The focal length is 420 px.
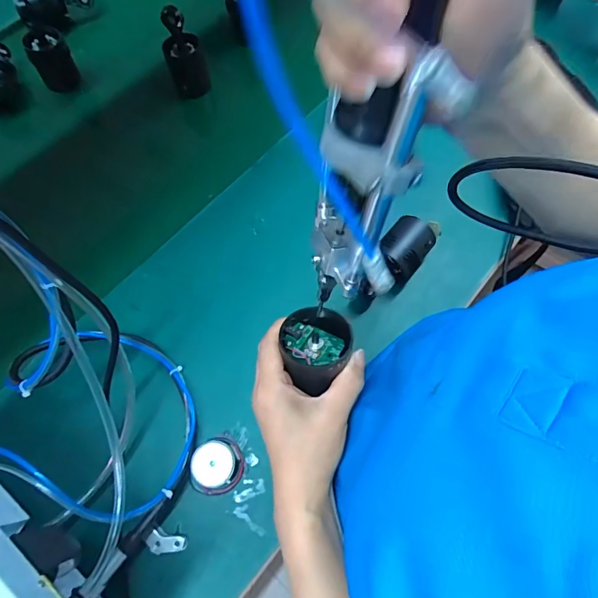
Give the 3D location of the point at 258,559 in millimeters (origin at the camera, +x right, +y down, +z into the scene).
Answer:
(-40, 261, 417)

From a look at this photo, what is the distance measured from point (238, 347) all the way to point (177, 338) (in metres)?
0.075

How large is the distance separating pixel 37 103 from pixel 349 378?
67.6cm

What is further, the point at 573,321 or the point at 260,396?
the point at 260,396

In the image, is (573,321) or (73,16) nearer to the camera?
(573,321)

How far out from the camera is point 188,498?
438 millimetres

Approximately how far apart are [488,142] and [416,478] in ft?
0.555

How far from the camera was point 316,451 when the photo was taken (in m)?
0.286

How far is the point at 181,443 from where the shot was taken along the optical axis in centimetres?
47.8

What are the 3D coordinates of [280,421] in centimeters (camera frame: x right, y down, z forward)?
(-1.2, 8.3, 28.3)

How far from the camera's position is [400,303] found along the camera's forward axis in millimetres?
521

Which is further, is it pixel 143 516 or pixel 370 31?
pixel 143 516

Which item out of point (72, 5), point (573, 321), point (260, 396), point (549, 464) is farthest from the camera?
point (72, 5)

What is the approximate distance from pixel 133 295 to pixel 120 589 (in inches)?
12.20

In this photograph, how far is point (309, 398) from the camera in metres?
0.301

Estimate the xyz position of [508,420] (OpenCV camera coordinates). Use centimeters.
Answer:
(8.2, 4.8, 16.3)

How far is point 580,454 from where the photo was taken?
14.0 centimetres

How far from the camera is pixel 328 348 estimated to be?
320 mm

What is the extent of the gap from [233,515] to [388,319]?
0.281 m

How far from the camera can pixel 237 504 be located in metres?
0.438

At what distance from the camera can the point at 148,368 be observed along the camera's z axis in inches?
19.46

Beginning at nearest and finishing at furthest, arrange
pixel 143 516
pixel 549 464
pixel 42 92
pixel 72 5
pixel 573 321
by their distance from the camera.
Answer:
pixel 549 464, pixel 573 321, pixel 143 516, pixel 42 92, pixel 72 5

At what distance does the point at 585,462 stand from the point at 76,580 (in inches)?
17.34
